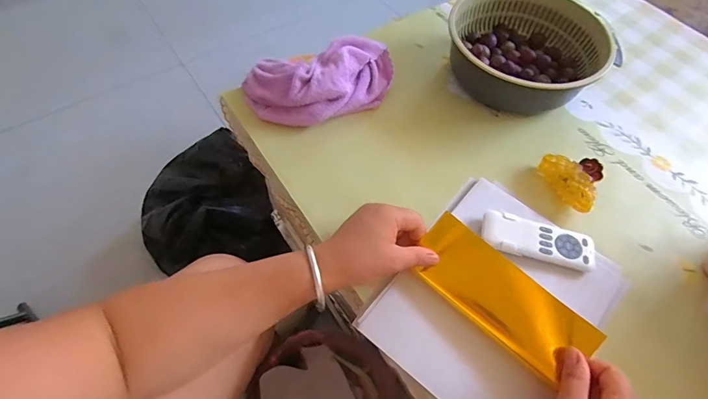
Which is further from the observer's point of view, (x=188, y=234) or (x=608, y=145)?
(x=188, y=234)

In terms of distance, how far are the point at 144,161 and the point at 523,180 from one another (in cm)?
124.3

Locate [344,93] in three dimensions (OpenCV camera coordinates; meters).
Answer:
(-0.013, -0.144, 0.532)

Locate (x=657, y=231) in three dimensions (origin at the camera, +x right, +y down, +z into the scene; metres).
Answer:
(0.372, 0.040, 0.480)

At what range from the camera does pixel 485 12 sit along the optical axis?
0.624m

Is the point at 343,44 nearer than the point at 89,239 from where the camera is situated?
Yes

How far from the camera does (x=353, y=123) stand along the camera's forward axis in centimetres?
53.7

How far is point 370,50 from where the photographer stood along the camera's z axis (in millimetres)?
561

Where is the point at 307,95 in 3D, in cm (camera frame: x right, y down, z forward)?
(-6.1, -13.7, 51.3)

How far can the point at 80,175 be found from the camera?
126.7 centimetres

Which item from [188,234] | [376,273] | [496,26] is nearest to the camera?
[376,273]

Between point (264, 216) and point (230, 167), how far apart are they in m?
0.131

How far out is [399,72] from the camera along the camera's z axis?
1.956 ft

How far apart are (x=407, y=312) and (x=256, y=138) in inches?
11.66

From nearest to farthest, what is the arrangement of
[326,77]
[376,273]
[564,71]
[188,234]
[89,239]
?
[376,273] → [326,77] → [564,71] → [188,234] → [89,239]

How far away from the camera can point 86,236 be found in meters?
1.350

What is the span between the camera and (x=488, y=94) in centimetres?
57.6

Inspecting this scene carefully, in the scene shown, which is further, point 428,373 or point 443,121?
point 443,121

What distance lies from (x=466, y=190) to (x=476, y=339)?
183 mm

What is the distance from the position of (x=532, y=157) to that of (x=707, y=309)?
24.8 centimetres

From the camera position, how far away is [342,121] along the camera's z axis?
53.3 cm

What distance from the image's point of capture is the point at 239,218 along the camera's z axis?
2.714 feet

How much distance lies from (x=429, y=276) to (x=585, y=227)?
0.725ft
